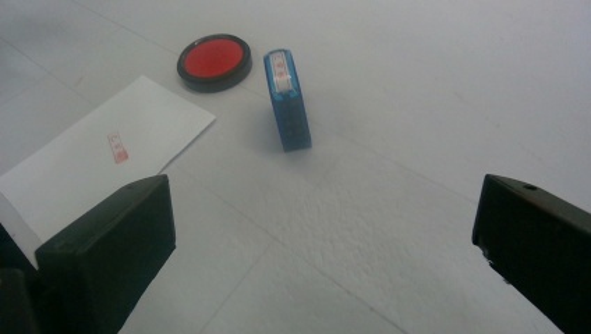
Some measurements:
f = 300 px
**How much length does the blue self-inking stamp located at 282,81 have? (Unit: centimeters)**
around 6.9 centimeters

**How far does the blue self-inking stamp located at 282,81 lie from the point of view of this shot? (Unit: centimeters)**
around 18.8 centimeters

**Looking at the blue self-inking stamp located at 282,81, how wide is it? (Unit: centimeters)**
around 2.0 centimeters

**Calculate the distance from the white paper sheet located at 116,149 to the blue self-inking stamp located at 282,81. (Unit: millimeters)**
around 154 millimeters

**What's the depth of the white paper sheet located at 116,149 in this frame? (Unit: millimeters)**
around 245 millimeters

